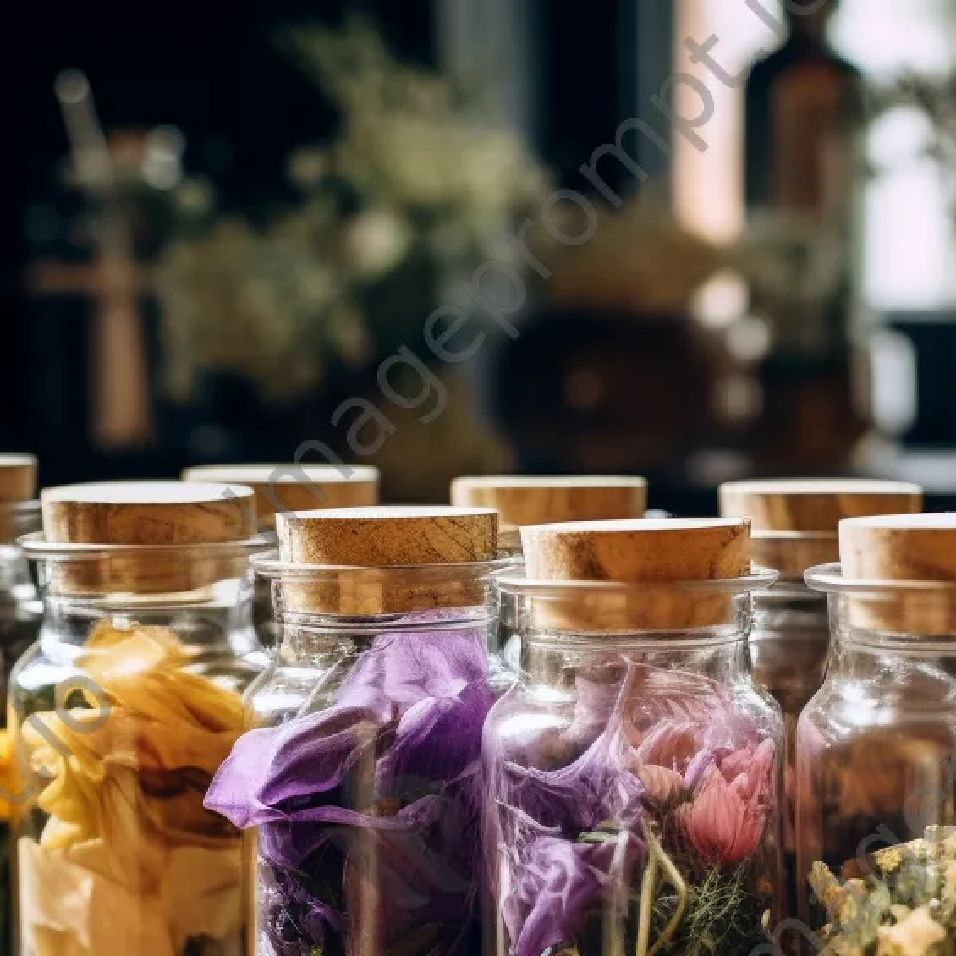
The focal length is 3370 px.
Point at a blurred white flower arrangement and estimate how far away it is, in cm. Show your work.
Location: (347, 229)
Opposite edges: (180, 400), (467, 104)
Size in the image = √((467 - 180)² + (400 - 104)²) = 412 px
Physical size ≈ 15.2 cm
Distance from the camera = focal length × physical size / size in the image = 3370 × 15.2 / 412 = 124.3 cm
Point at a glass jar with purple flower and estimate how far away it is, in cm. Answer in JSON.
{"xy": [637, 894], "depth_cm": 69.2}
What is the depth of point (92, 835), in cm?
74.9
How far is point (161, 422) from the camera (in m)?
1.284
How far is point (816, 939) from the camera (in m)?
0.699
